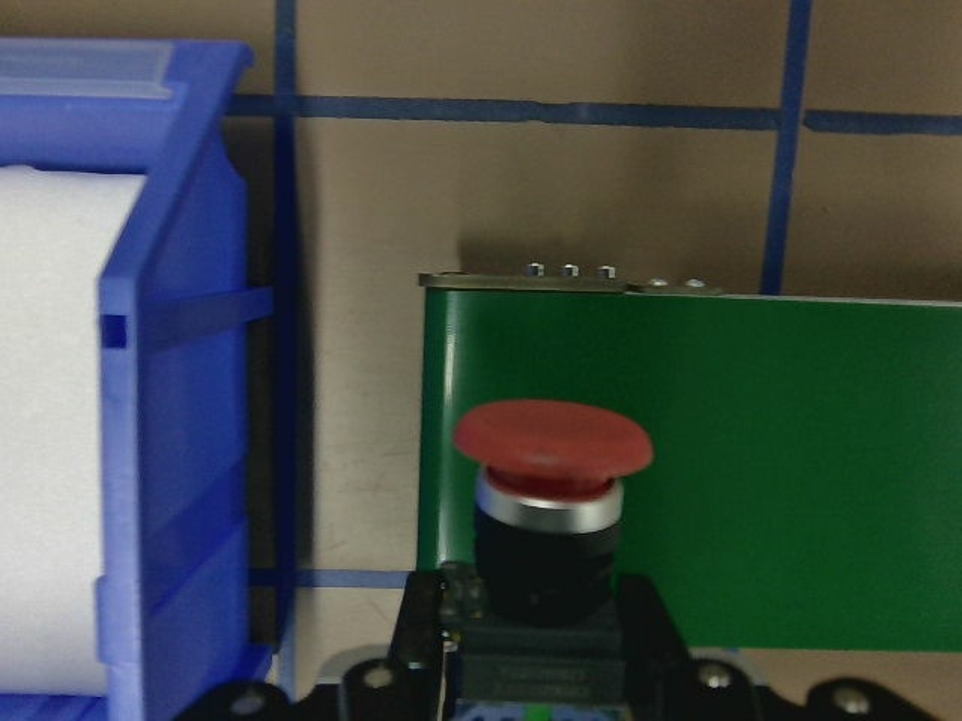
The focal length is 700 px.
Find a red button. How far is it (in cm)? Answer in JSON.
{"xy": [546, 449], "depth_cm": 13.2}
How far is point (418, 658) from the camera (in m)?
0.12
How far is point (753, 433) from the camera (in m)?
0.28
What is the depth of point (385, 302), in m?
0.35
